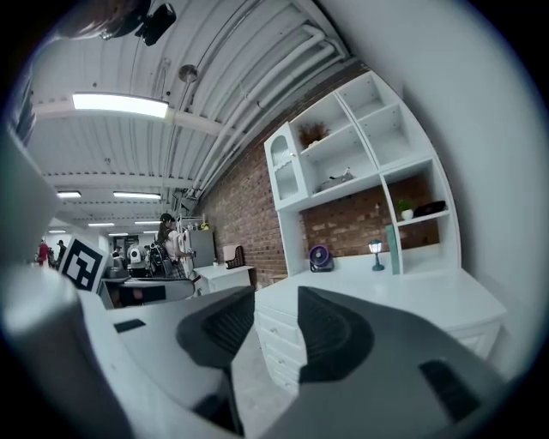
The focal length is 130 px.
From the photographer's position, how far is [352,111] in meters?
0.73

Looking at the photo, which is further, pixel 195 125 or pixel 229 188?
pixel 229 188

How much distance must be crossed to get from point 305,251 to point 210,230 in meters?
2.31

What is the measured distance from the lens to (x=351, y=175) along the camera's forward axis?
0.77 m

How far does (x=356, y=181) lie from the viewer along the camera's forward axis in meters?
0.58

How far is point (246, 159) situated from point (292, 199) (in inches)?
54.98

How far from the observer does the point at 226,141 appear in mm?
1899

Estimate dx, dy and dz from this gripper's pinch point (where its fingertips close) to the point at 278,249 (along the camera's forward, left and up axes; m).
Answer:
(1.296, -0.054, -0.259)

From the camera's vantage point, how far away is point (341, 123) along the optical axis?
806 millimetres

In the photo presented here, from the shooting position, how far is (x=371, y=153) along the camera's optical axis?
1.686 feet

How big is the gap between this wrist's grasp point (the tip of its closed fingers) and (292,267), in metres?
0.90

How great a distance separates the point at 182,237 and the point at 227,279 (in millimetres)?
1965

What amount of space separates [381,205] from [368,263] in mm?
398

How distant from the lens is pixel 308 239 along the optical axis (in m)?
1.13

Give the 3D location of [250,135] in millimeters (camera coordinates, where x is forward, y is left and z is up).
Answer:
(1685, 351, 1244)

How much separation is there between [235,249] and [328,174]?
1.54 meters

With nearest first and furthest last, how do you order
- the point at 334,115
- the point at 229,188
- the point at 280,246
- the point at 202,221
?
the point at 334,115
the point at 280,246
the point at 229,188
the point at 202,221

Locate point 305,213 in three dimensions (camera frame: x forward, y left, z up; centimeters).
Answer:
(114.7, -28.6, 6.9)

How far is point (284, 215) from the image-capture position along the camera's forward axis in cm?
100.5

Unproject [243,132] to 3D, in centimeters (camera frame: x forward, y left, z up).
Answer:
(165.2, 45.0, 128.9)

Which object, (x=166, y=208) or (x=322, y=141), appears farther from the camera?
(x=166, y=208)

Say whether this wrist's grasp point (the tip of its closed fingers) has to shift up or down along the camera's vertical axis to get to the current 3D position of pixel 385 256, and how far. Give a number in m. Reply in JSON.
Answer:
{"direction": "down", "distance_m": 0.170}

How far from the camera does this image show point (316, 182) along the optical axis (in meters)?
0.91

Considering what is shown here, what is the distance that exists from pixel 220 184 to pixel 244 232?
1.31 m

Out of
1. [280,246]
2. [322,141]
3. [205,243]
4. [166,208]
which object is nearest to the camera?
[322,141]

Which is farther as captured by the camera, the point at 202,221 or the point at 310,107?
the point at 202,221

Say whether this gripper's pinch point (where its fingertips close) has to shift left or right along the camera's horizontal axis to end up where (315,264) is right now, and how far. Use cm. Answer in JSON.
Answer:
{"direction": "right", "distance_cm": 29.6}
